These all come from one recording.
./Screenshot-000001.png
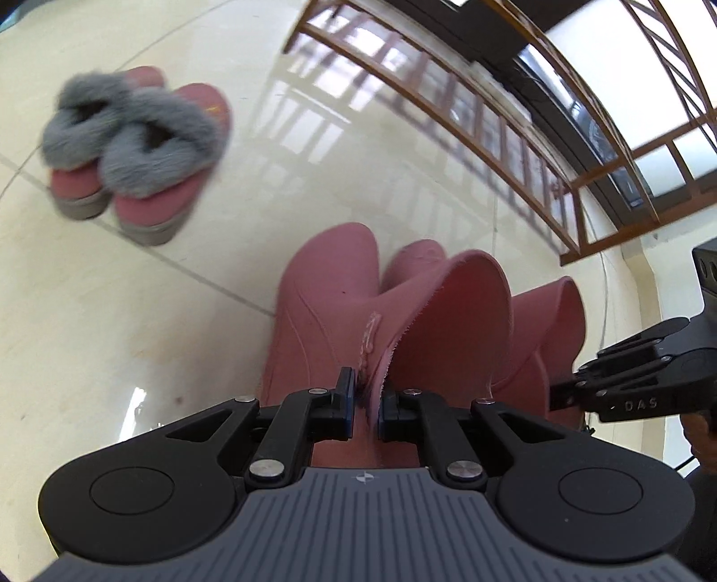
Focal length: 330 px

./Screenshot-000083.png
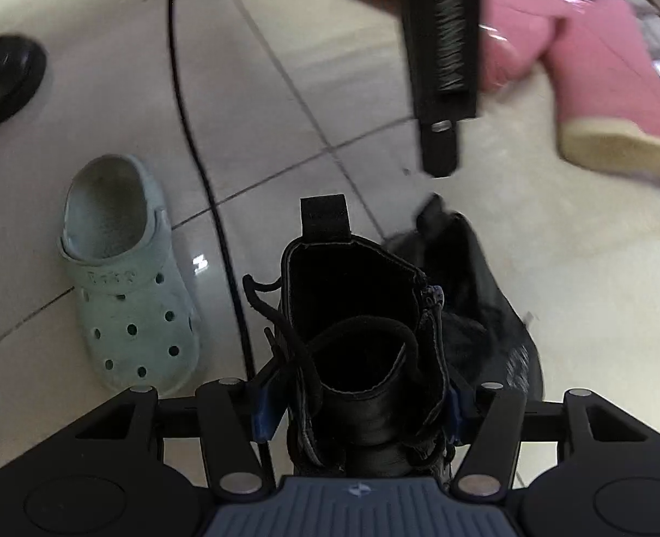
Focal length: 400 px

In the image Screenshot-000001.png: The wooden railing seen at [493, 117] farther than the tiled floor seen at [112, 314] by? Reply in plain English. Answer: 388 mm, approximately.
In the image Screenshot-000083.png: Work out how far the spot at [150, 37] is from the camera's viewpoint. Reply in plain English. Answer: 291 mm, roughly.
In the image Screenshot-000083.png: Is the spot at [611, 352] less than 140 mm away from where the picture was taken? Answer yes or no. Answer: no
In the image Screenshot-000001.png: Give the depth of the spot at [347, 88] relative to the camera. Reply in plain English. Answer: About 448 mm from the camera.
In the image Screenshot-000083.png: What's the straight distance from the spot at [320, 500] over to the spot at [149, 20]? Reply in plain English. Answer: 392 mm
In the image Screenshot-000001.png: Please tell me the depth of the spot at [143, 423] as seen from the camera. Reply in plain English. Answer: Approximately 218 mm.
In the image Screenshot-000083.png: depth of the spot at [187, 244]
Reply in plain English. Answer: 269 mm.
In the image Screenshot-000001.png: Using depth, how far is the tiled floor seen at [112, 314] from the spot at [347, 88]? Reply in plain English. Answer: The distance is about 443 mm.
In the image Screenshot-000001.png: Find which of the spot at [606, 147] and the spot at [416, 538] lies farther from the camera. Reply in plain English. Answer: The spot at [606, 147] is further.
